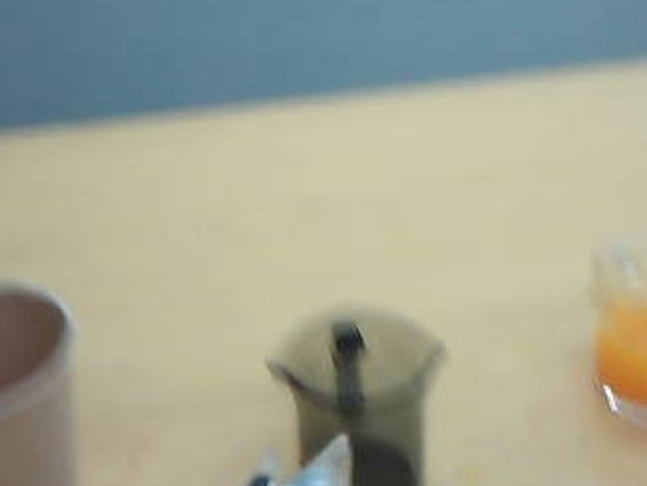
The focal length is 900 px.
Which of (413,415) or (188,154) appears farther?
(188,154)

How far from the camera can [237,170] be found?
0.65 m

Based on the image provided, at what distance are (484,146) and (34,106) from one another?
0.84 m

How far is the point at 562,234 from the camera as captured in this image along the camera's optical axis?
1.812 feet

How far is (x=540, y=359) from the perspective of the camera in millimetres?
447

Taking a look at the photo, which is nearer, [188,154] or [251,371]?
[251,371]

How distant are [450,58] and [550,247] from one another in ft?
3.77

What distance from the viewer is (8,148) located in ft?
2.25

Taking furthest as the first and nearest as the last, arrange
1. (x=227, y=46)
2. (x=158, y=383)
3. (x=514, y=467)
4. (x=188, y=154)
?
(x=227, y=46)
(x=188, y=154)
(x=158, y=383)
(x=514, y=467)

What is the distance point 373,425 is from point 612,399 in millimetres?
136

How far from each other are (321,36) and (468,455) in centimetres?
117.9

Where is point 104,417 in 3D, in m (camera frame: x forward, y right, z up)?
(0.424, -0.098, -0.078)

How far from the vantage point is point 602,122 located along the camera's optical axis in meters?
0.70

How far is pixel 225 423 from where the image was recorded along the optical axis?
41.7 cm

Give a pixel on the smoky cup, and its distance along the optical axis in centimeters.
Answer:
(361,409), 33.3 centimeters

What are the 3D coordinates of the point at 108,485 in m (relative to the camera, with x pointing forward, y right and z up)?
(0.388, -0.087, -0.098)

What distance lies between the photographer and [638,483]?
37.7 centimetres

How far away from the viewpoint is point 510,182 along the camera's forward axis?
614 mm
